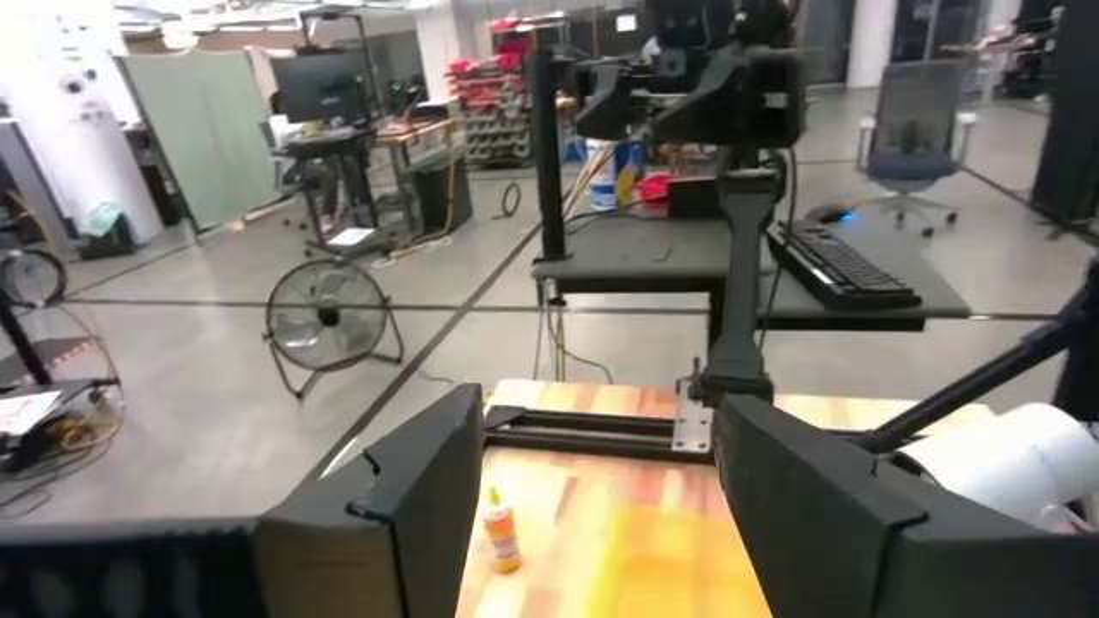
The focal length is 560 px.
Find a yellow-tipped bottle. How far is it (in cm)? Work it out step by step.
Position in the image: (498, 517)
Opposite edges: (492, 486), (508, 572)
Span in pixels = √((508 − 492)² + (572 − 486)²) = 87 px
True span ≈ 9.8 cm
Distance from the camera = focal length × true span / span in pixels = 560 × 9.8 / 87 = 63.1 cm
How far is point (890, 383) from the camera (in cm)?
225.8
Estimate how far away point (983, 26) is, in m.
4.625
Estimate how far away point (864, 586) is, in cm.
6.5
